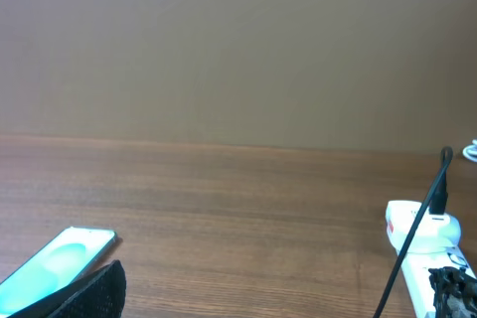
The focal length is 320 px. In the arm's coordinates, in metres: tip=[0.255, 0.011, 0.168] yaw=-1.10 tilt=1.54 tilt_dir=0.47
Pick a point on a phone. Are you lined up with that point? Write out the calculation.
Phone: at (58, 264)
Spot straight below the gripper: below the picture
Error right in the picture ≈ -0.231 m
Error up in the picture ≈ 0.181 m
Picture right, in the arm's axes = (cos(yaw), sin(yaw)) = (cos(-1.10), sin(-1.10)) = (0.454, -0.891)
Picture up, in the arm's axes = (-sin(yaw), cos(yaw)) = (0.891, 0.454)
Move = error right · picture right + error up · picture up = -0.231 · (0.454, -0.891) + 0.181 · (0.891, 0.454) = (0.056, 0.288) m
New position = tip + move = (0.255, 0.011) + (0.056, 0.288) = (0.311, 0.299) m
Distance to move = √(0.056² + 0.288²) = 0.293 m
Lined up (within 0.02 m)? 0.293 ≥ 0.02, so no
